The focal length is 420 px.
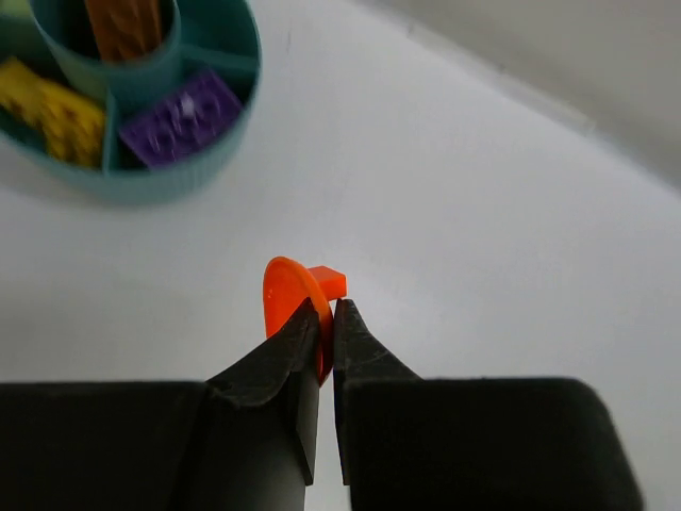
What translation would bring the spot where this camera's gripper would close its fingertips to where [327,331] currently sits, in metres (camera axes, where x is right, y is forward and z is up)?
(0.001, -0.023, -0.005)

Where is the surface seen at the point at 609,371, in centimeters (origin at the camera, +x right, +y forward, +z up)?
(27.3, 42.3, -11.2)

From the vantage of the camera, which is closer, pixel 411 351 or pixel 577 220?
pixel 411 351

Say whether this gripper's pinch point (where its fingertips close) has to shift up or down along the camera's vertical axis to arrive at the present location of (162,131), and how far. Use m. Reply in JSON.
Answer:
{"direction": "up", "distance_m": 0.088}

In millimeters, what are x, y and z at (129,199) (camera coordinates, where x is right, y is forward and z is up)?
(-136, 264, 39)

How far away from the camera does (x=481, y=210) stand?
1.280 feet

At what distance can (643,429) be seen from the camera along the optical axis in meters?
0.430

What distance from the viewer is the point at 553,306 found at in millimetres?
407

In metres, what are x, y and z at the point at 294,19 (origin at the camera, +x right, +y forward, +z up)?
(-0.042, 0.348, 0.203)

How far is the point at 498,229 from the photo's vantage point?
0.394m

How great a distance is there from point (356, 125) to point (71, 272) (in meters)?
0.244

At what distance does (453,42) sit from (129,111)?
32.8 centimetres

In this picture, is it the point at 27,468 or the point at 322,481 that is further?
the point at 322,481

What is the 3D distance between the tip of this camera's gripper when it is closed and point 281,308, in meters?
0.035

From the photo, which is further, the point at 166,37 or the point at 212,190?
the point at 212,190

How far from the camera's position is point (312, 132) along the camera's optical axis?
0.343m

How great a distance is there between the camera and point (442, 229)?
0.374 metres

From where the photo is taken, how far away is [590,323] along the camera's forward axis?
0.420 meters

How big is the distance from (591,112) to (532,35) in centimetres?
12.2

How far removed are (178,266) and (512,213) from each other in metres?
0.305

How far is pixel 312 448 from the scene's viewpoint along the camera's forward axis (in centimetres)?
10.9

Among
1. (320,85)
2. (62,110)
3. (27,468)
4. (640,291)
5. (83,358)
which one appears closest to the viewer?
(27,468)

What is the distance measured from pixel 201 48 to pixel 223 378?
292 millimetres

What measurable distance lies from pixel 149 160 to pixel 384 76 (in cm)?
23.2

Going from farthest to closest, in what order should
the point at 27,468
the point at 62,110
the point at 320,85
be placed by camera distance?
the point at 320,85 > the point at 62,110 > the point at 27,468

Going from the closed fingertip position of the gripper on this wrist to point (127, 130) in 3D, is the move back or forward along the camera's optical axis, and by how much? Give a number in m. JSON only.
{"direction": "forward", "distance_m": 0.072}

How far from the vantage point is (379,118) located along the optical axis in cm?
36.5
